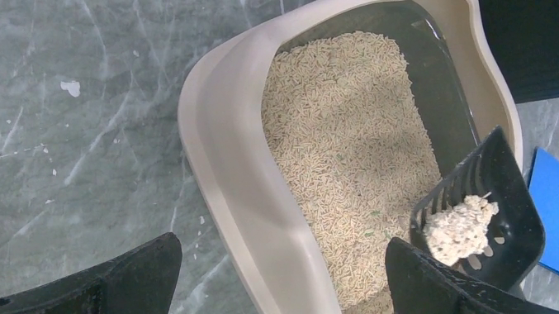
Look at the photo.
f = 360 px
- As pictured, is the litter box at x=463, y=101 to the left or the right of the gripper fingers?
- right
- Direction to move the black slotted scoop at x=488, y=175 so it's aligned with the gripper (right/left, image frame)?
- left
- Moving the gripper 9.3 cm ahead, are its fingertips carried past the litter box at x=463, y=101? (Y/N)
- N
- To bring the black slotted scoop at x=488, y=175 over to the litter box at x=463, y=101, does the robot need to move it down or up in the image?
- up
